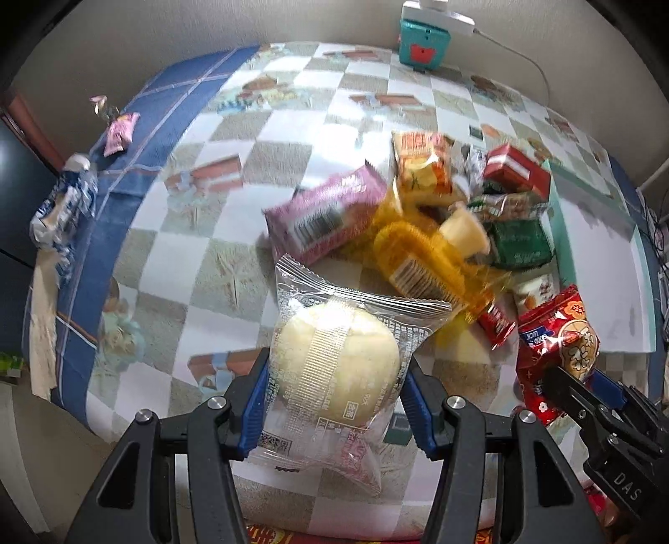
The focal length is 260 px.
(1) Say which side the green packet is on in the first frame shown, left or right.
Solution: Right.
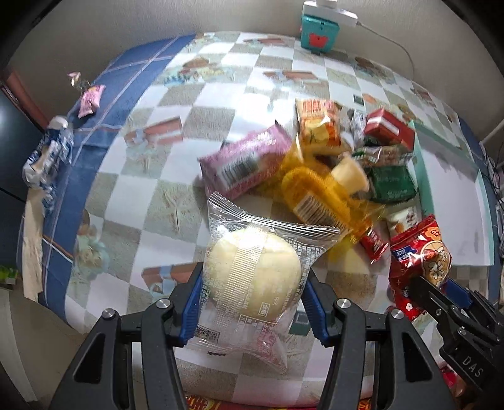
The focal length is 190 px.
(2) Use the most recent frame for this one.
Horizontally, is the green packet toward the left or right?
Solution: Right.
